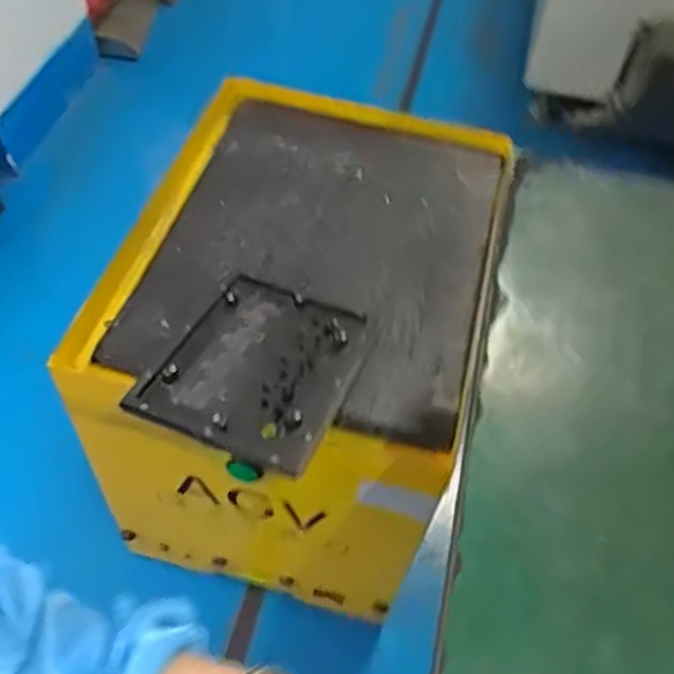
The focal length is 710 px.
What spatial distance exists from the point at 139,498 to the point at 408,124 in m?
0.657

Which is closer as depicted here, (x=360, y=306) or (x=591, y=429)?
(x=591, y=429)

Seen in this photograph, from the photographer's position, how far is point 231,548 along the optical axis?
109.9 centimetres

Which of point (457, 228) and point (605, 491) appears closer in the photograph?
point (605, 491)

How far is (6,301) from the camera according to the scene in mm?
1505

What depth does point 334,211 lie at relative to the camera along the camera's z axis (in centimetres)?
95.8

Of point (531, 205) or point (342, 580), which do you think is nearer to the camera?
point (531, 205)

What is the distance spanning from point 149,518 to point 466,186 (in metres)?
0.668

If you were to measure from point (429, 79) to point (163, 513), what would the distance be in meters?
1.432

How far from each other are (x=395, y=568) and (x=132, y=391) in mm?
539

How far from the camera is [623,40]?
1.659 m

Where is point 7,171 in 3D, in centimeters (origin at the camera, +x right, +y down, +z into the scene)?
(-75.0, -37.7, 162.5)

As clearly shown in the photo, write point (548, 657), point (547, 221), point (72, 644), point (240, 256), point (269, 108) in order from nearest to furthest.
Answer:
point (72, 644)
point (548, 657)
point (547, 221)
point (240, 256)
point (269, 108)

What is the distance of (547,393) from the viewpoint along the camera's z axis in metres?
0.526

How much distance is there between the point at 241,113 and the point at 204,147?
3.31 inches

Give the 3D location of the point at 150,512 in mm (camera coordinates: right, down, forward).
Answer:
(-277, 261, 1058)

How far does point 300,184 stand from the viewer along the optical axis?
3.209 ft

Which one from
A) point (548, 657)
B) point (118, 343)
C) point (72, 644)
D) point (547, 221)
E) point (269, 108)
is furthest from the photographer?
point (269, 108)

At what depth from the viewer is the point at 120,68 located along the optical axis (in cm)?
193.6

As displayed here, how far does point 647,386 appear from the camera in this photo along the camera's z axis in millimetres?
530

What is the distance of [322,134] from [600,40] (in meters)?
1.001

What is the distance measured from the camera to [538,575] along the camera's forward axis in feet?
1.477

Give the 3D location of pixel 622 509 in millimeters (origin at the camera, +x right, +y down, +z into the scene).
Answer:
(190, 115, 474)
